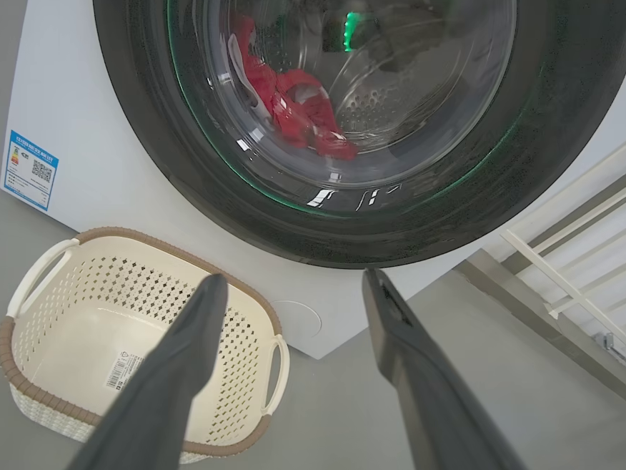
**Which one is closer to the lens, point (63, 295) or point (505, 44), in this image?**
point (505, 44)

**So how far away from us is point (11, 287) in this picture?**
about 0.422 m

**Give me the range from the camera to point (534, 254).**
about 1.366 m

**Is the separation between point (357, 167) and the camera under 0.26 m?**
no

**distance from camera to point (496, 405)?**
about 0.940 m

